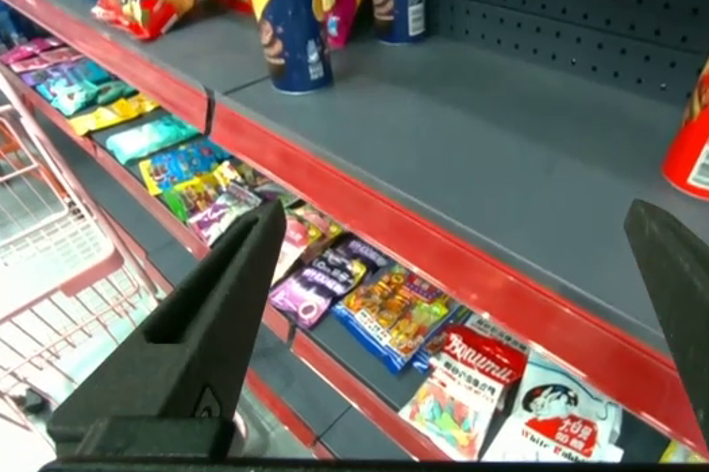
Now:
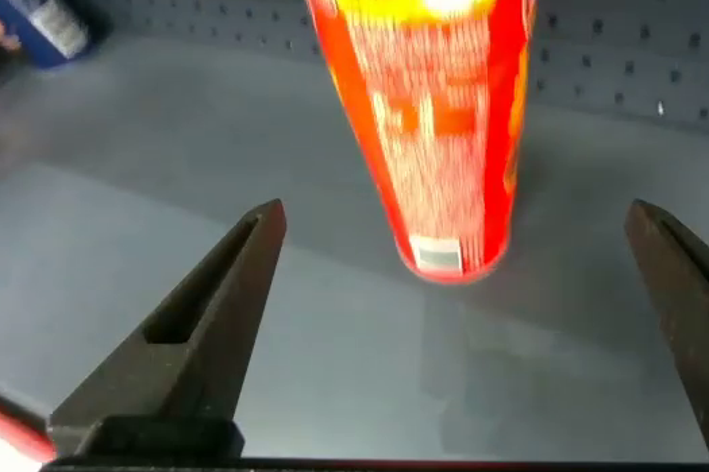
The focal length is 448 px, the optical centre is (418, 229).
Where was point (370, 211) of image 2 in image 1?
[635, 157]
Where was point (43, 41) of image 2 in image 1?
[406, 22]
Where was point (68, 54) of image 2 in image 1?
[411, 36]
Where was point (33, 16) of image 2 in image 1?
[410, 7]
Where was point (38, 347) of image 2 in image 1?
[404, 162]
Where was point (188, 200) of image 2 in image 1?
[499, 121]
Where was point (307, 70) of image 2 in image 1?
[577, 82]
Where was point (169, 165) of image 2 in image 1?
[481, 103]
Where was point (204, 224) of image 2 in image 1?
[512, 135]
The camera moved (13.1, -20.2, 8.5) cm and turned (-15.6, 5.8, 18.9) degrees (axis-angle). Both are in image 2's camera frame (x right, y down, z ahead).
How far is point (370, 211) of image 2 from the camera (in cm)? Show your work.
Same point in image 1: (635, 157)
Lens distortion: small
Corrected for the turn = (635, 157) rotated by (15.6, -5.8, -18.9) degrees = (544, -35)
Parallax in y = -35 − 211 = -246 px
Pixels from centre = -35 − 229 = -264 px
Depth = (focal length × move down − pixels from centre × move ahead) / parallax = (448 × (-20.2) − (-264) × 8.5) / (-246) = (-9049.6 − (-2244)) / (-246) = -6805.6 / (-246) = 27.7 cm
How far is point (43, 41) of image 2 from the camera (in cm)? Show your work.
Same point in image 1: (406, 22)
Lens distortion: small
Corrected for the turn = (406, 22) rotated by (15.6, -5.8, -18.9) degrees = (251, -128)
Parallax in x = 251 − 43 = 208 px
Pixels from centre = 251 − 418 = -167 px
Depth = (focal length × move right − pixels from centre × move ahead) / parallax = (448 × 13.1 − (-167) × 8.5) / 208 = (5868.8 − (-1419.5)) / 208 = 7288.3 / 208 = 35.0 cm
